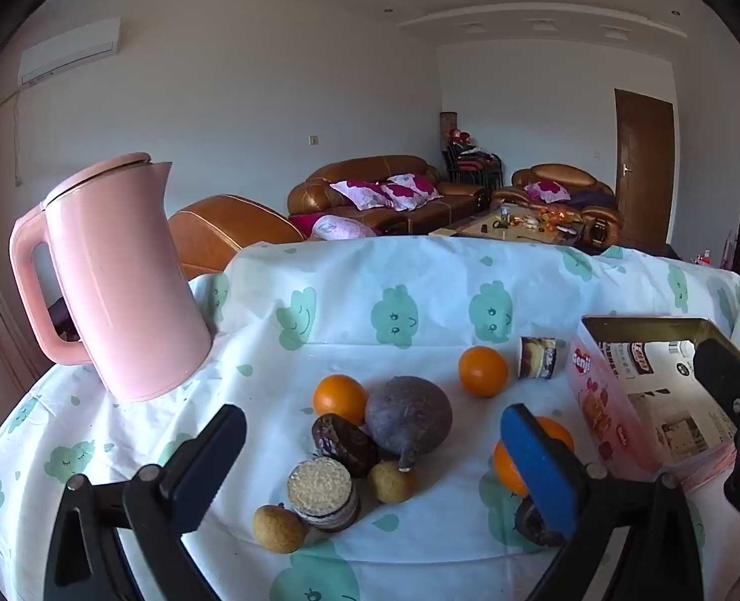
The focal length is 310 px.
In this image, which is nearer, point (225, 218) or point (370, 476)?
point (370, 476)

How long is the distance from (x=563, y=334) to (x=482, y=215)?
1.995 meters

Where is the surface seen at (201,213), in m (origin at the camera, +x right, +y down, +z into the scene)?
(-0.692, -0.370, 1.095)

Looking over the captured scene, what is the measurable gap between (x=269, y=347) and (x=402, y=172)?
3247 millimetres

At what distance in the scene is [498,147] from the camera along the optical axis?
3724 millimetres

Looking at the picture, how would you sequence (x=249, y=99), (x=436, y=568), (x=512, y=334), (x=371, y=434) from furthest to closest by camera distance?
(x=249, y=99), (x=512, y=334), (x=371, y=434), (x=436, y=568)

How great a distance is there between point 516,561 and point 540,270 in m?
0.264

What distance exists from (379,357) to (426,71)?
4744mm

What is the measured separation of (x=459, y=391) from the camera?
0.214 metres

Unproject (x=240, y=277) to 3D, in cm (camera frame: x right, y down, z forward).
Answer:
(-13.9, -2.6, 31.0)

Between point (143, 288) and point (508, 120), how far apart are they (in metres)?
4.640

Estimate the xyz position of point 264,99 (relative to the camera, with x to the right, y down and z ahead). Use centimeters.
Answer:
(-88.3, -171.5, 207.7)

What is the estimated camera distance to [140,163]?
192 mm

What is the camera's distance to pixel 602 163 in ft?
9.433

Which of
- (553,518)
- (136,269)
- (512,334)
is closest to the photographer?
(553,518)

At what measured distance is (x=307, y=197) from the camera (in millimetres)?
2407

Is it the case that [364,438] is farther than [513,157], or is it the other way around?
[513,157]

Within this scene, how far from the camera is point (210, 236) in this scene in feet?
3.516

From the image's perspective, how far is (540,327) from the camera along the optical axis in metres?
0.266

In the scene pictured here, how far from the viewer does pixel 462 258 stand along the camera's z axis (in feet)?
0.986

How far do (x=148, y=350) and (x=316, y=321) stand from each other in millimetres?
165

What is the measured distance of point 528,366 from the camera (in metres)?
0.203

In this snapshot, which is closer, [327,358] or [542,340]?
[542,340]
